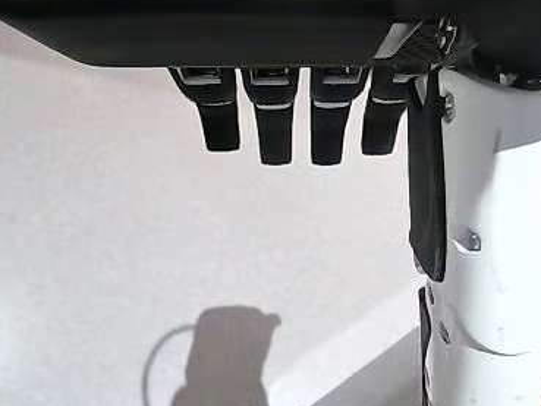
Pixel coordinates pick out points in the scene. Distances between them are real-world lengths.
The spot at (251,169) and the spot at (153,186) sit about 135 millimetres from each other.
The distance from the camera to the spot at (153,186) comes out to 659 millimetres.
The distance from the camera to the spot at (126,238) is 620 millimetres.
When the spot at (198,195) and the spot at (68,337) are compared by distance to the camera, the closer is the spot at (68,337).
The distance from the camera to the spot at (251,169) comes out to 679 millimetres.
